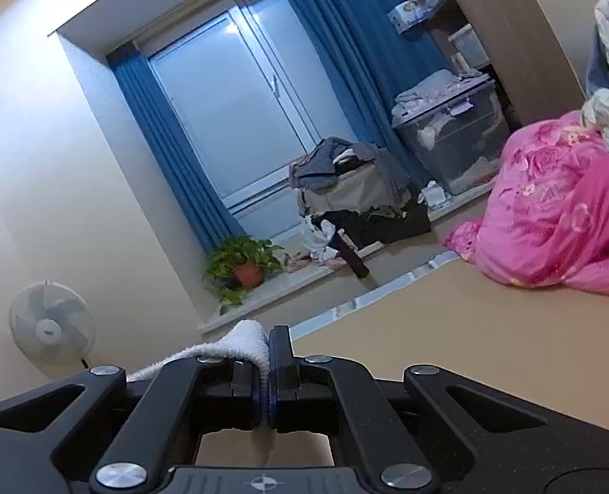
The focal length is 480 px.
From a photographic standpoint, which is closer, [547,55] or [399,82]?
[547,55]

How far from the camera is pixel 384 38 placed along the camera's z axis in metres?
2.628

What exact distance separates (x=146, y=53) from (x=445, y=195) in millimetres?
2005

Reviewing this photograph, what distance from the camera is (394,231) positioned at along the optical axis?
7.410 feet

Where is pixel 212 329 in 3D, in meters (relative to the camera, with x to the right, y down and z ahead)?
(-0.453, 0.410, 2.335)

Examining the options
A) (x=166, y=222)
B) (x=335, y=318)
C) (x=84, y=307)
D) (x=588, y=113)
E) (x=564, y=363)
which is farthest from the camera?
(x=166, y=222)

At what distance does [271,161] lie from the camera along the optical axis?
291.1cm

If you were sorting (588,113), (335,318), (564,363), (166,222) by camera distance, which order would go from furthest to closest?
(166,222) → (335,318) → (588,113) → (564,363)

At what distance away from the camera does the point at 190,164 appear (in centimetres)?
279.4

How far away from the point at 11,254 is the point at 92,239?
492 millimetres

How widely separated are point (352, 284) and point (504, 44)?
1372mm

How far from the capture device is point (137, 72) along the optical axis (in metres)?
2.719

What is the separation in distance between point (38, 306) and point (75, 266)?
1.133 ft

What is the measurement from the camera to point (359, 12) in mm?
2609

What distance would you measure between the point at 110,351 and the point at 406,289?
5.163 ft

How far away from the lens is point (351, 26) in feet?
8.616

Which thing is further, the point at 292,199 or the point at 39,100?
the point at 292,199

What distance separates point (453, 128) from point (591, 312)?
1421 mm

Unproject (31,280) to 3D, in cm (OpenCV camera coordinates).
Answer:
(-145.0, 19.5, 227.5)

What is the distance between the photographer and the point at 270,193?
2920mm

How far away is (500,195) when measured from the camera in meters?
1.346

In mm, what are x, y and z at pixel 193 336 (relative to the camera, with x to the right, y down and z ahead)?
(-554, 457, 2356)

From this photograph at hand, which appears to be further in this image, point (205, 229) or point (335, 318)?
point (205, 229)
